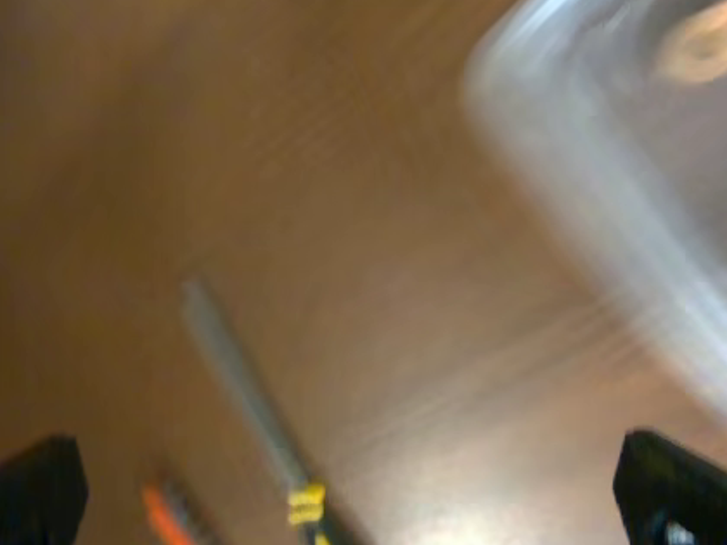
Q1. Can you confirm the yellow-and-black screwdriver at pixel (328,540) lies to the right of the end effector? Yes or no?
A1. No.

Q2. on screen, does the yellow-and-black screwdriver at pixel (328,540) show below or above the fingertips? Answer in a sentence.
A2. The yellow-and-black screwdriver at pixel (328,540) appears below the fingertips in the image.

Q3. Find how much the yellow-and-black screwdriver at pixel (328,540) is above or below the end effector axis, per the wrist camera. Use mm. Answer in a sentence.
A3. In the wrist camera image, the vertical offset of the yellow-and-black screwdriver at pixel (328,540) from the gripper's pointing line is 257 millimeters down.

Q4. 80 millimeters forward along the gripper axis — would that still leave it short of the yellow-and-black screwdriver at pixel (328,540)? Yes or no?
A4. Yes.

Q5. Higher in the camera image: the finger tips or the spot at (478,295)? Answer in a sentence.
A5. The spot at (478,295) is higher in the camera image.

